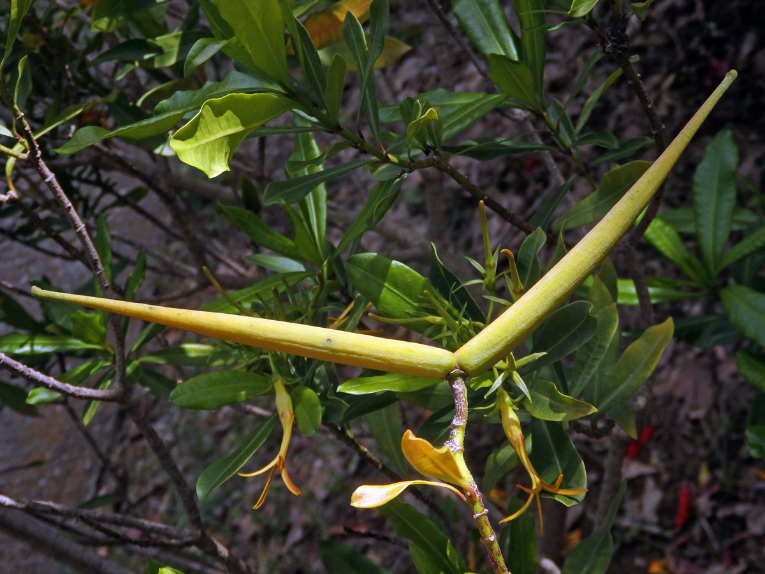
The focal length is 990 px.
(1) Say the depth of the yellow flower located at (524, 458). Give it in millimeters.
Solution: About 310 millimeters
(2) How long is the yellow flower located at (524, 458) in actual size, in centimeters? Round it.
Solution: About 5 centimeters
